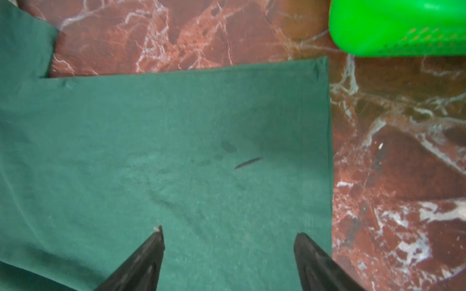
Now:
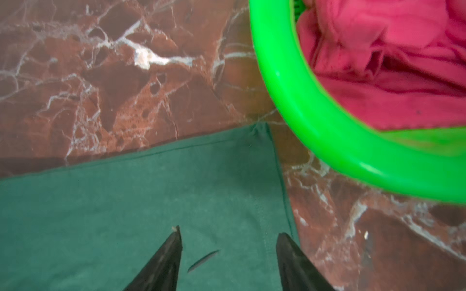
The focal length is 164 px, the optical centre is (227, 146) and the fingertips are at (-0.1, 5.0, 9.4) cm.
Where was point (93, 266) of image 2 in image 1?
[161, 151]
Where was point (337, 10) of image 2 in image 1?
out of view
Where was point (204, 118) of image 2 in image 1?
[254, 39]
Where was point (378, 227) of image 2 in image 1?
[392, 140]
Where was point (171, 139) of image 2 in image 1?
[225, 55]
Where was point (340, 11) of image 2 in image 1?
out of view
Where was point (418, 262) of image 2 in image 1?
[423, 172]
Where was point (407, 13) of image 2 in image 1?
out of view
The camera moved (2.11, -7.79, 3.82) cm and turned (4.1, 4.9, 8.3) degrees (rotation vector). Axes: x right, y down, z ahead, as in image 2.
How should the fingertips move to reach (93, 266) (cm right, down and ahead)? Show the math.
Match in image 1: (161, 151)
Lens distortion: small, but non-square pixels can throw off triangulation
Depth ≈ 15.6 cm
Right of the camera ≈ -12.7 cm
Down from the camera ≈ 10.7 cm
From the fingertips = (right, down, depth) - fingertips = (-12.7, 10.7, 15.6) - (-0.1, 5.0, 9.4) = (-12.6, 5.7, 6.2) cm
Between the fingers? no
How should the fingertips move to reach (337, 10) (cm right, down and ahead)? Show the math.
Match in image 1: out of view, so can't triangulate
Depth ≈ 9.5 cm
Right of the camera ≈ 6.4 cm
Down from the camera ≈ -7.4 cm
From the fingertips = (right, down, depth) - fingertips = (6.4, -7.4, 9.5) - (-0.1, 5.0, 9.4) = (6.5, -12.4, 0.1) cm
Between the fingers? no
